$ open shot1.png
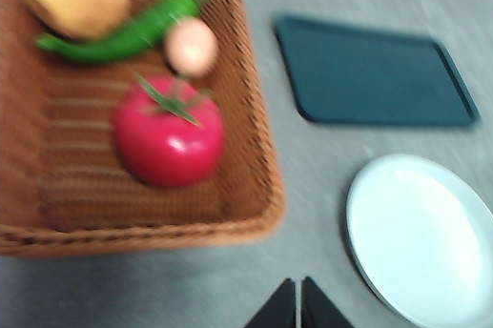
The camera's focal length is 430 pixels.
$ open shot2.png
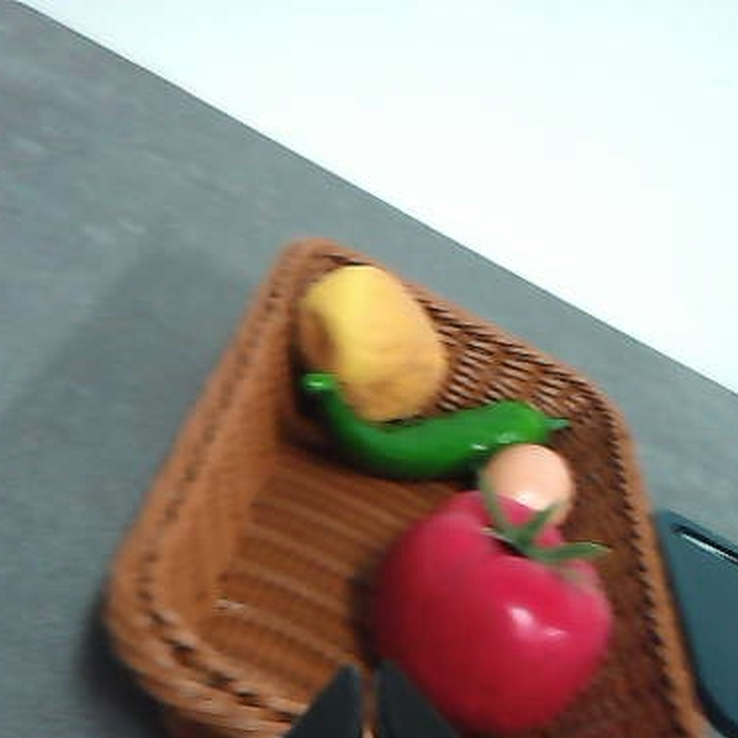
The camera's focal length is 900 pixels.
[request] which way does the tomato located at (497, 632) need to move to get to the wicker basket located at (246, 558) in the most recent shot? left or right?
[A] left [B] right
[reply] [A]
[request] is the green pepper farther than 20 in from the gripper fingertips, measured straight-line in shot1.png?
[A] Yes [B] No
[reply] [B]
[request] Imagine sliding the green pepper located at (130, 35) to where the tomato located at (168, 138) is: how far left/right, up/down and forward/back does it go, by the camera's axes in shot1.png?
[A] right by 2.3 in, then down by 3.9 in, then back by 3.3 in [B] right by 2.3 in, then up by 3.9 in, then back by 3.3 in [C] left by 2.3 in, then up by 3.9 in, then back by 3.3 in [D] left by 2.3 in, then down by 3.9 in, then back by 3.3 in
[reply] [A]
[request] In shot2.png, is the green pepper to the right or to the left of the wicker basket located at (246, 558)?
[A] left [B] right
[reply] [B]
